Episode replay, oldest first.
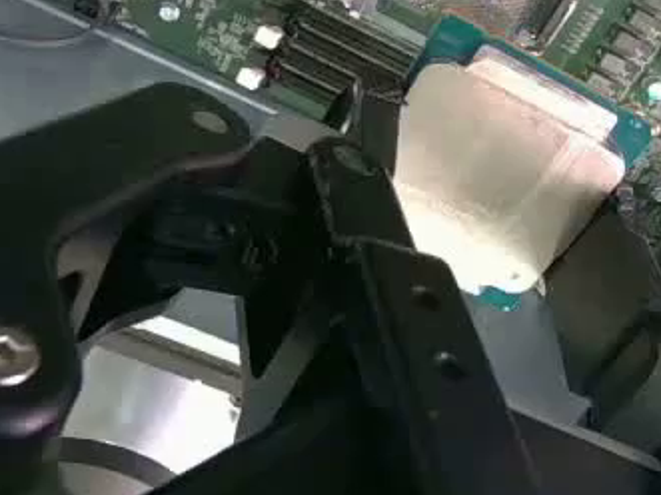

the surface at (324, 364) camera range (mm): 94
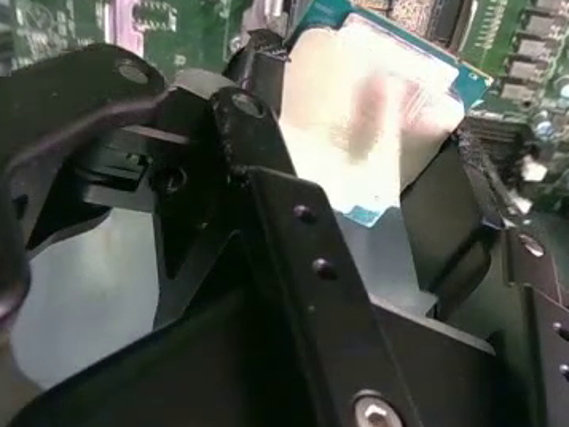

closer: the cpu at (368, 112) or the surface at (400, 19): cpu at (368, 112)
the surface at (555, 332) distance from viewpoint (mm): 92
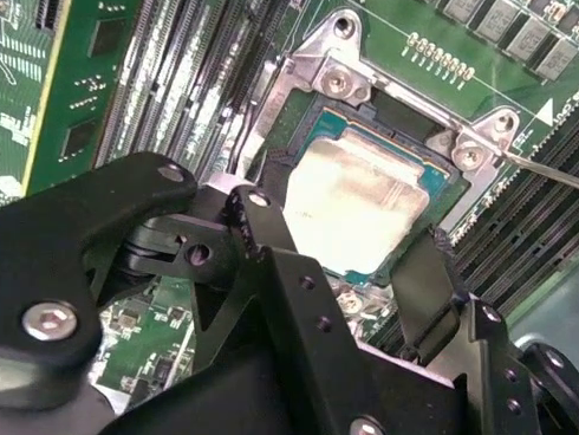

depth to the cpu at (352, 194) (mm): 147
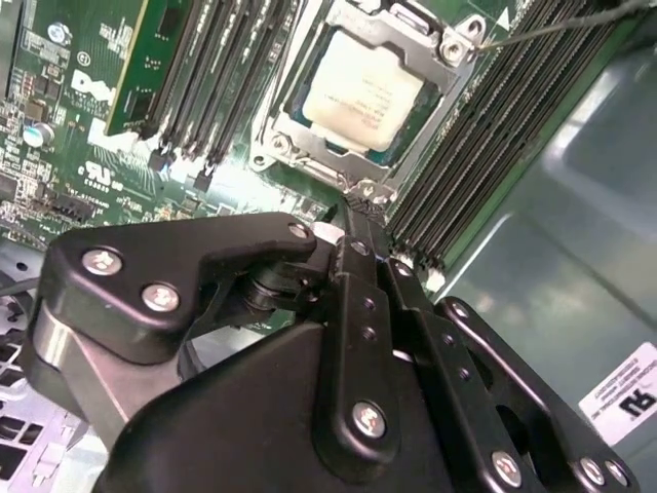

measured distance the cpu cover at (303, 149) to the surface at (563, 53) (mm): 121
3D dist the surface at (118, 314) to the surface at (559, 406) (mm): 97
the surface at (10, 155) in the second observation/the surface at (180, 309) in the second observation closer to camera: surface at (10, 155) in the second observation
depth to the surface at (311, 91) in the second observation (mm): 136
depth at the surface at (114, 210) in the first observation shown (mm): 86
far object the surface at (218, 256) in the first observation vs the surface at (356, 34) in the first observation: surface at (356, 34) in the first observation
